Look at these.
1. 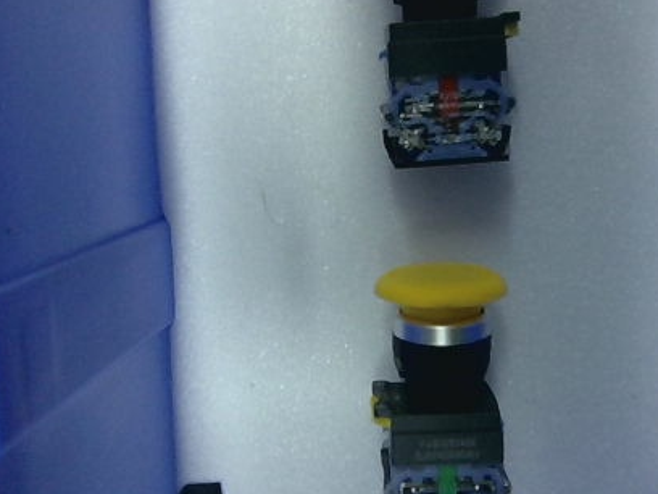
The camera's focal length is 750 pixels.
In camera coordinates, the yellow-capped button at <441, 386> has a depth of 21 cm.
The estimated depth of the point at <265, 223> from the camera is 24 cm.
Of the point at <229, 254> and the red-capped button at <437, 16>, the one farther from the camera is the point at <229, 254>.
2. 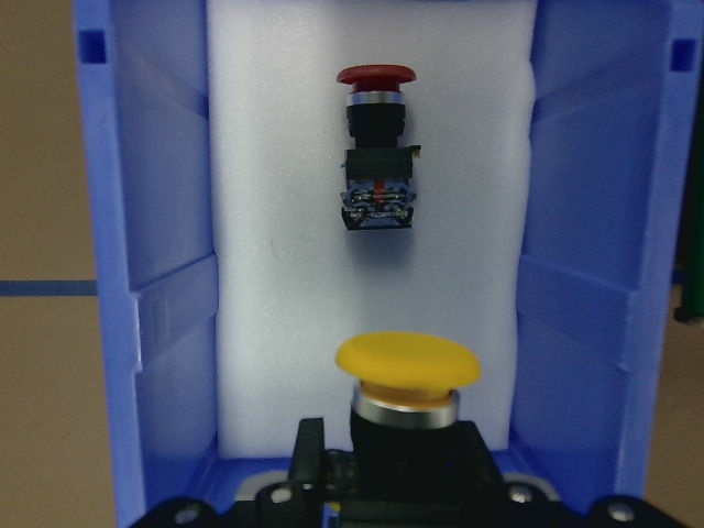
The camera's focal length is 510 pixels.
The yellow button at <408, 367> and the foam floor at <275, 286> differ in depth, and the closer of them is the yellow button.
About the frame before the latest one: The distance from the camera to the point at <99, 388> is 20 cm.
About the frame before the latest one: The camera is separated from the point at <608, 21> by 22 cm.
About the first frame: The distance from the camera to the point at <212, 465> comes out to 25 cm.
